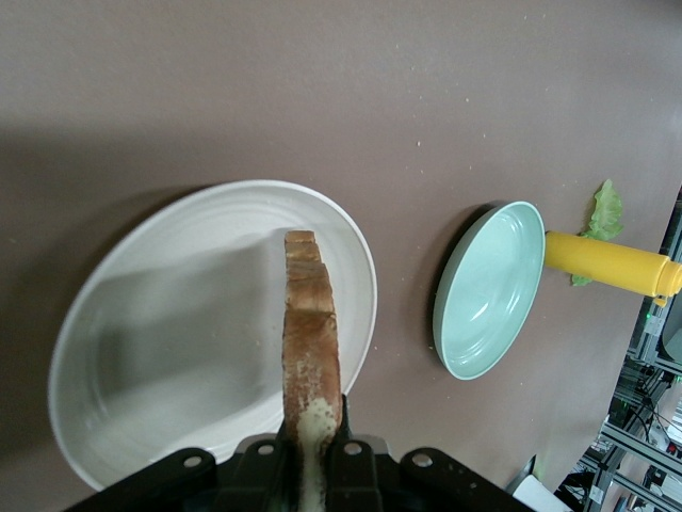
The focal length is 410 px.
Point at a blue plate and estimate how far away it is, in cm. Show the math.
Location: (493, 269)
Endpoints: (451, 372), (524, 202)
Size in pixels = sqrt((524 - 451)^2 + (372 - 202)^2) = 185 px
True size ≈ 19.3 cm
Depth = focal length * true size / size in pixels = 410 * 19.3 / 185 = 42.8 cm
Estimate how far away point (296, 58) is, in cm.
23.9
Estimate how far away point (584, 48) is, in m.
0.483
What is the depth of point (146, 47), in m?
0.188
